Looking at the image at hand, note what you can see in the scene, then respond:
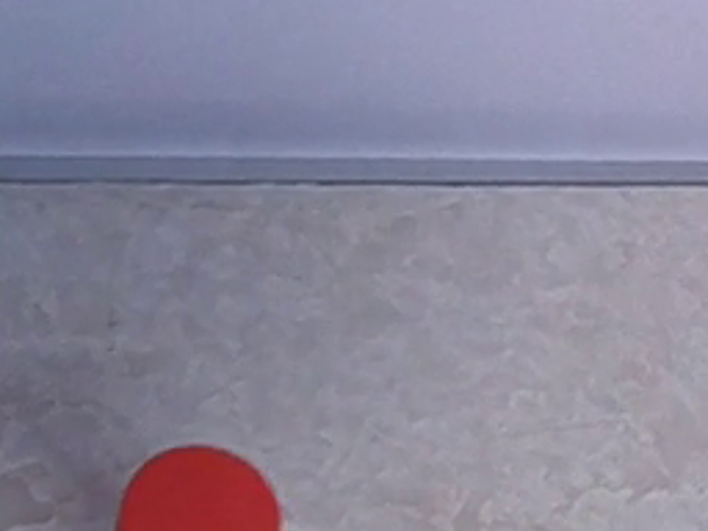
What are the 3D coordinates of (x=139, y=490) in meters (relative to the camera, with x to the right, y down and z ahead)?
(-0.066, 0.072, 0.299)

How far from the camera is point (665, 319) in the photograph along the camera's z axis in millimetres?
573

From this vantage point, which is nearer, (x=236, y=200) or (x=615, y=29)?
(x=236, y=200)

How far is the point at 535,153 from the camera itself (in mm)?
664

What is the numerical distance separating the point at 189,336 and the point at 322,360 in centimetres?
6.7

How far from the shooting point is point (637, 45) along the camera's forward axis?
610mm

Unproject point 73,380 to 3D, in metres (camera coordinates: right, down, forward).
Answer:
(-0.129, 0.055, 0.439)

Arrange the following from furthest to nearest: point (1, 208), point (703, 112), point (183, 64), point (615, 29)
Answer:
point (703, 112)
point (615, 29)
point (183, 64)
point (1, 208)

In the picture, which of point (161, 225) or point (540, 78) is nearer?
point (161, 225)

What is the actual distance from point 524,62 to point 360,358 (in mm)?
223

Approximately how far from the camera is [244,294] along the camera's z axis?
50.1 centimetres

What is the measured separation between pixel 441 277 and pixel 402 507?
14.7cm

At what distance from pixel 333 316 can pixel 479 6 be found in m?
0.199

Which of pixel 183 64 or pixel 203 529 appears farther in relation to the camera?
pixel 183 64

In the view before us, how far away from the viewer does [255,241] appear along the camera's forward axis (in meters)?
0.527

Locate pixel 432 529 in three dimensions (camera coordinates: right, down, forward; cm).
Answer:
(3.8, 12.2, 44.2)

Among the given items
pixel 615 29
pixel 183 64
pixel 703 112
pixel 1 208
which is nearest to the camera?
pixel 1 208

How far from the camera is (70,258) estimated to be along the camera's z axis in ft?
1.584

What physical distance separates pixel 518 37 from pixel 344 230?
161 millimetres

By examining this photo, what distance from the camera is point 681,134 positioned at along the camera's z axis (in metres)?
0.694

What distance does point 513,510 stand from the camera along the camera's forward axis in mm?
461

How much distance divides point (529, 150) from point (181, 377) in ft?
1.030

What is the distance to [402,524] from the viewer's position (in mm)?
440
